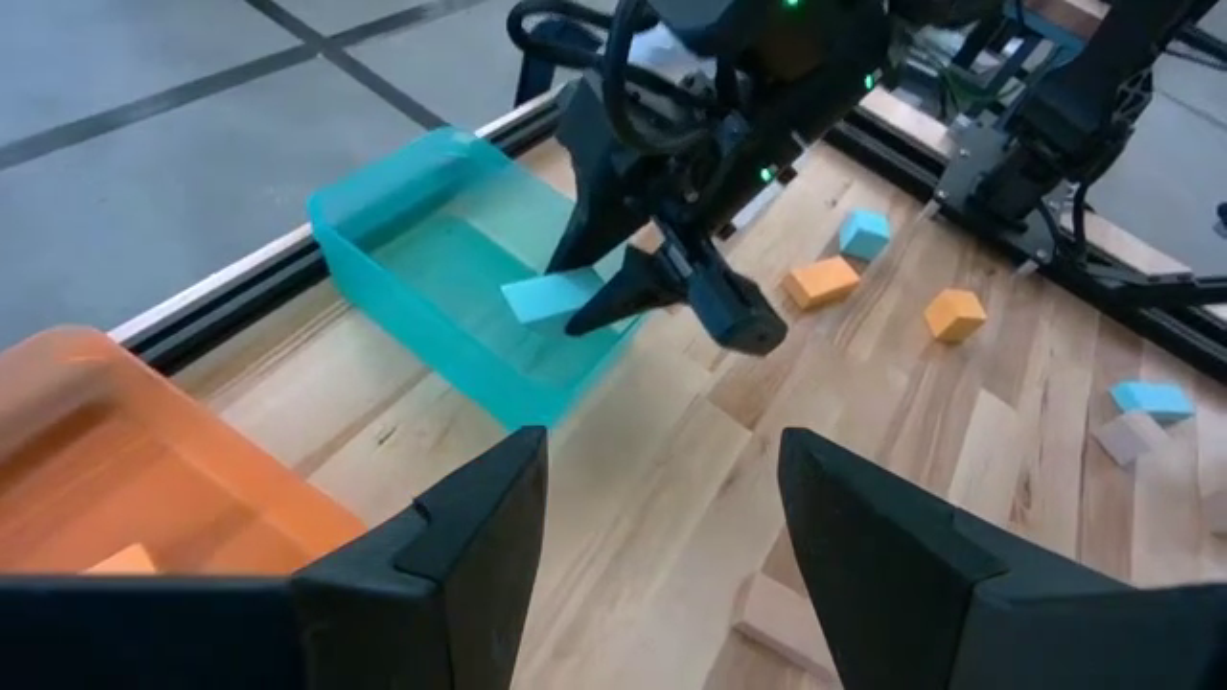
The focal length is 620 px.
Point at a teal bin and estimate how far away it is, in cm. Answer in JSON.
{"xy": [436, 227], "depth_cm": 43.3}
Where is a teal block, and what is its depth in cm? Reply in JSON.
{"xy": [867, 227], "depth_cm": 52.3}
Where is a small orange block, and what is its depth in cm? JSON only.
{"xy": [819, 284], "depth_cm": 48.6}
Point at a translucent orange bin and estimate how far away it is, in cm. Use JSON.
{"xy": [129, 472], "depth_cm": 29.5}
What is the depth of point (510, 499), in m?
0.080
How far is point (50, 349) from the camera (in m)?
0.267
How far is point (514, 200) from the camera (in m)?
0.423
